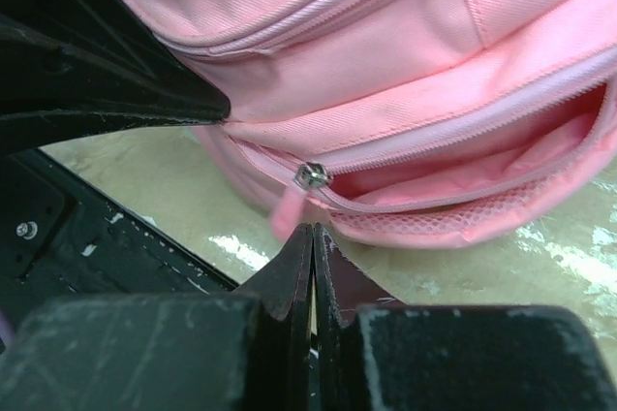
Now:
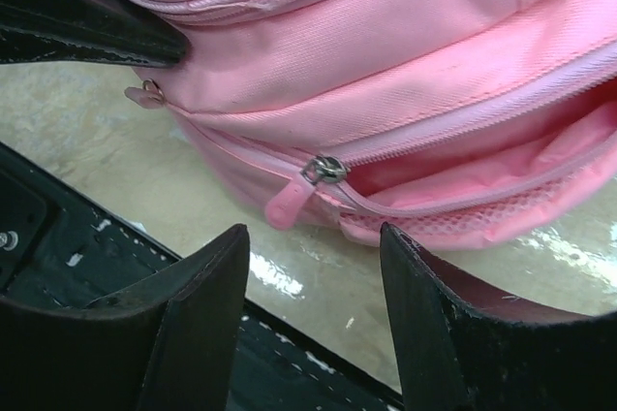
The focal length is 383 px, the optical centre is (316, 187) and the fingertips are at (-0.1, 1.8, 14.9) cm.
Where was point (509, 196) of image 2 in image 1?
[479, 199]
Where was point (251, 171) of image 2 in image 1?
[255, 169]
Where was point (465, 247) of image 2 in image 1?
[444, 246]
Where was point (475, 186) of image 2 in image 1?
[452, 188]
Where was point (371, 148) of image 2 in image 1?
[351, 158]
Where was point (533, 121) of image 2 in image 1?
[515, 130]
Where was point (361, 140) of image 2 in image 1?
[342, 150]
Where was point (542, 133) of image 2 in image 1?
[525, 140]
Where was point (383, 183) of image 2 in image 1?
[372, 185]
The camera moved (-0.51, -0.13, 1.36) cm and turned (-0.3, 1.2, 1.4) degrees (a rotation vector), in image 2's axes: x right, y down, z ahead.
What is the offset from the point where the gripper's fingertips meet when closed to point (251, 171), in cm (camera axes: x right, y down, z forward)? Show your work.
In image 1: (255, 169)
Lens distortion: small
Corrected for the turn = (255, 169) rotated by (0.3, -1.2, -1.4) degrees = (246, 169)
Shift in x = 246 - 251 = -5 px, too small to triangulate
Depth by eye ≈ 16.1 cm
Right of the camera = (x - centre x) · depth / focal length = (251 - 316) · 16.1 / 383 = -2.7 cm
Down from the camera = (y - centre y) · depth / focal length = (171 - 187) · 16.1 / 383 = -0.7 cm
From the fingertips = (right, down, depth) - fingertips = (-2.7, -0.7, 16.1) - (-0.1, 1.8, 14.9) = (-2.6, -2.5, 1.2) cm
Is that point where the fingertips would close? no
